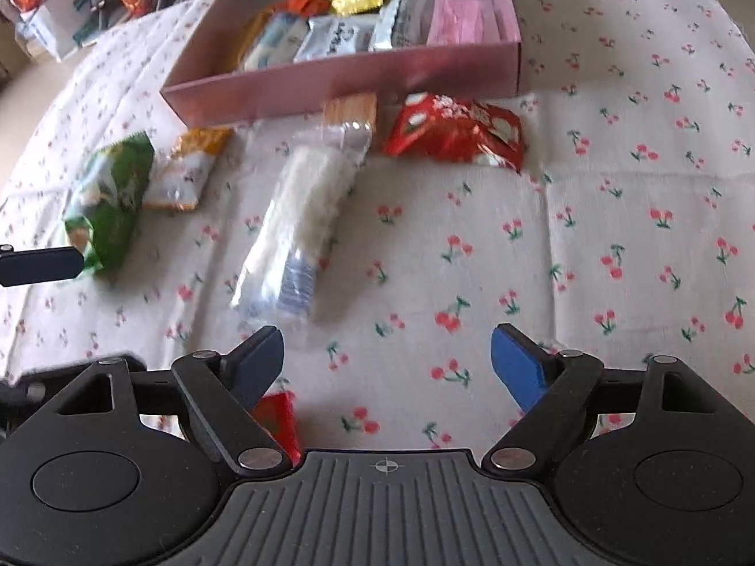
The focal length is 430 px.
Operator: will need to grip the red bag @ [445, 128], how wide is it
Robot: 1.4 inches.
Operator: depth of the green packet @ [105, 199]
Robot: 9.6 inches.
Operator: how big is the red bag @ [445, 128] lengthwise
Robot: 2.9 inches.
